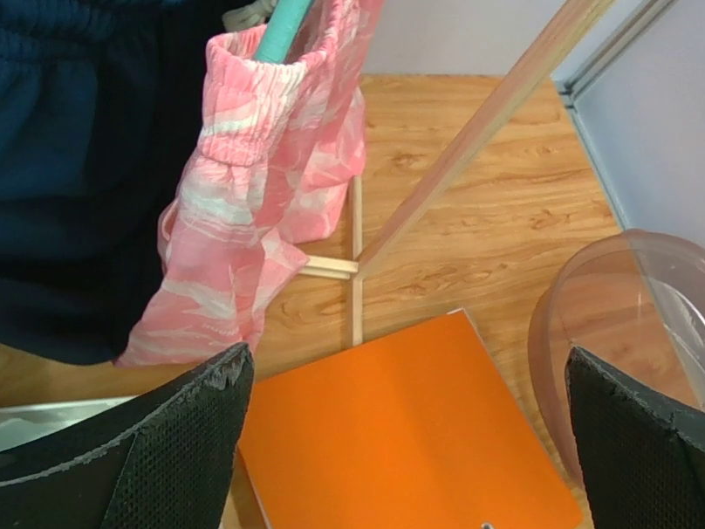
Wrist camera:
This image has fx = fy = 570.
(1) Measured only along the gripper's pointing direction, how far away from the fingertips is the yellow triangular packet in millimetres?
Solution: Not in the image
(2) At which pixel can you see the navy shorts, and how far away, in millimetres?
Solution: (29,161), 229 mm
